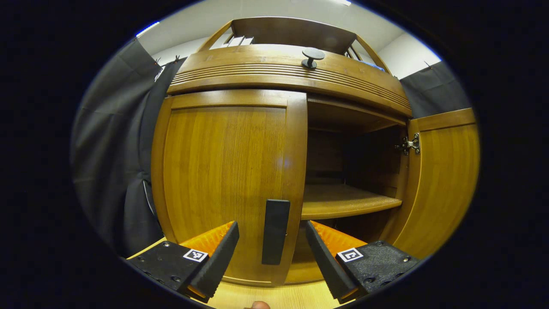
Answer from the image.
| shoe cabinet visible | yes |
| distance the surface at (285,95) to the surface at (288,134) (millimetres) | 74 |
